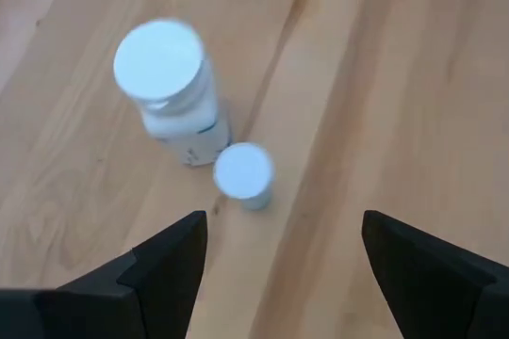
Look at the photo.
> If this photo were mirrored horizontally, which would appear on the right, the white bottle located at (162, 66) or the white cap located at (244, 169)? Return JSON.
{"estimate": "the white bottle"}
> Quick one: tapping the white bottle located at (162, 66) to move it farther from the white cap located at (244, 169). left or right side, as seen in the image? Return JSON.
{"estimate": "right"}
